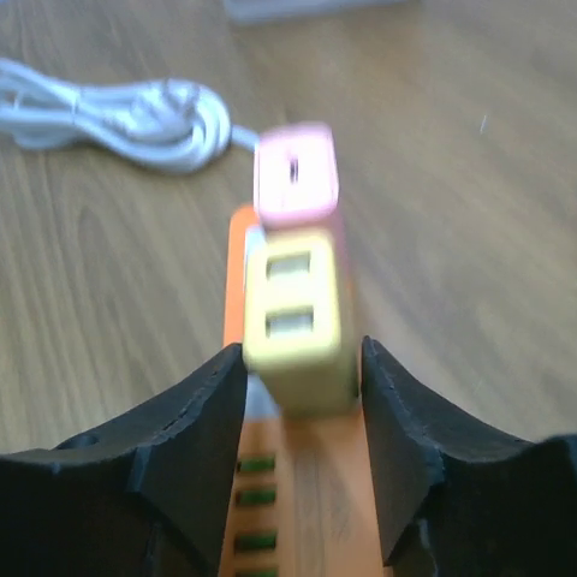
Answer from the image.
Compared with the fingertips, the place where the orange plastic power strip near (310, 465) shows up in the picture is lower.
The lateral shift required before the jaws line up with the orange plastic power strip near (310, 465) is 0.2 centimeters right.
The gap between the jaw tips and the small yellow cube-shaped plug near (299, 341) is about 3.3 centimeters.
